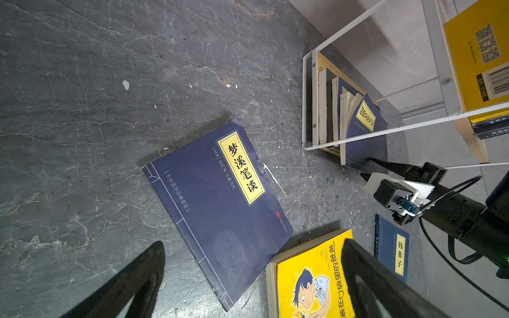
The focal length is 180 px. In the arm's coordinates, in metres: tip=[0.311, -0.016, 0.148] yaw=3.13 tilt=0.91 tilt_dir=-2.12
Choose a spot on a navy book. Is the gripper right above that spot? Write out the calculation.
Navy book: at (220, 198)
Going straight down, the gripper lands at: (186, 229)
Gap right in the picture: about 0.039 m
Gap up in the picture: about 0.032 m
Picture right, in the arm's axes = (cos(yaw), sin(yaw)) = (cos(3.13), sin(3.13)) = (-1.000, 0.012)
Picture up, in the arm's axes = (-sin(yaw), cos(yaw)) = (-0.012, -1.000)
Move = gap right * picture right + gap up * picture up = 0.039 * (-1.000, 0.012) + 0.032 * (-0.012, -1.000) = (-0.039, -0.032) m
Target = tip + move = (0.311, -0.016) + (-0.039, -0.032) = (0.272, -0.048) m
Distance to move = sqrt((-0.039)^2 + (-0.032)^2) = 0.050 m
Lined up (within 0.02 m)? 0.050 >= 0.02, so no
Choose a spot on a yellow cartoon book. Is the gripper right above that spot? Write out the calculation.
Yellow cartoon book: at (311, 275)
Going straight down, the gripper lands at: (186, 229)
Gap right in the picture: about 0.202 m
Gap up in the picture: about -0.078 m
Picture right, in the arm's axes = (cos(yaw), sin(yaw)) = (cos(3.13), sin(3.13)) = (-1.000, 0.012)
Picture up, in the arm's axes = (-sin(yaw), cos(yaw)) = (-0.012, -1.000)
Move = gap right * picture right + gap up * picture up = 0.202 * (-1.000, 0.012) + (-0.078) * (-0.012, -1.000) = (-0.201, 0.080) m
Target = tip + move = (0.311, -0.016) + (-0.201, 0.080) = (0.110, 0.064) m
Distance to move = sqrt((-0.201)^2 + 0.080^2) = 0.216 m
Lined up (within 0.02 m)? 0.216 >= 0.02, so no
